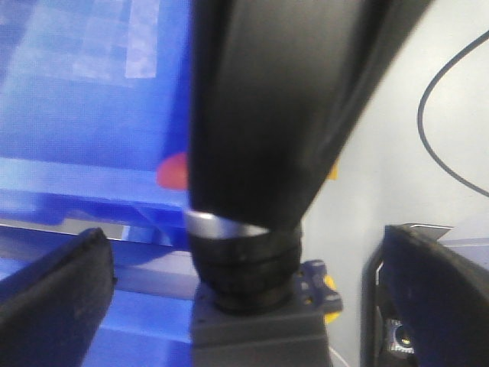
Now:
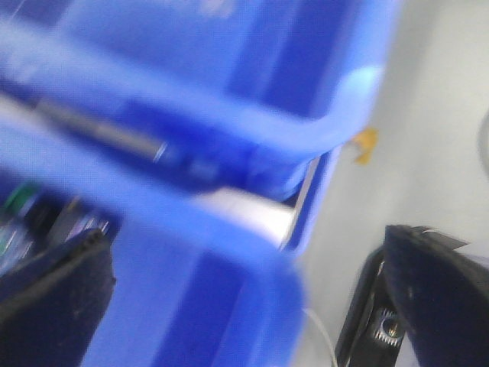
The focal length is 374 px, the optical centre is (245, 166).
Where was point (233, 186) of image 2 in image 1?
[187, 250]
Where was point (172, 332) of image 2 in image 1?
out of view
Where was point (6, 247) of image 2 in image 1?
out of view
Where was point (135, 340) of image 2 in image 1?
out of view
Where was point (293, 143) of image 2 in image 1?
hidden
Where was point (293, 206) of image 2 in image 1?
hidden
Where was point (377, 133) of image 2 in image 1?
hidden
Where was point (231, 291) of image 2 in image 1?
hidden
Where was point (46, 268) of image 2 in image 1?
on the gripper
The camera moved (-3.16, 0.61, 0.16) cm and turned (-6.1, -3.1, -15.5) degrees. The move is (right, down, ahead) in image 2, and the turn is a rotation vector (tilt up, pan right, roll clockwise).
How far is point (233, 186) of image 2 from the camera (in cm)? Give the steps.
In image 1: (187, 250)
Lens distortion: small
With the camera's turn undone = (187, 250) rotated by (6.1, 3.1, 15.5) degrees = (194, 194)
Parallax in x = 194 - 233 = -39 px
Pixels from centre = 194 - 245 = -51 px
Depth = (focal length × move right - pixels from centre × move ahead) / parallax = (374 × (-3.16) - (-51) × 0.16) / (-39) = (-1181.84 - (-8.16)) / (-39) = -1173.68 / (-39) = 30.1 cm
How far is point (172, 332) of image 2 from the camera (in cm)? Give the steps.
In image 1: out of view, so can't triangulate
Depth ≈ 29.1 cm
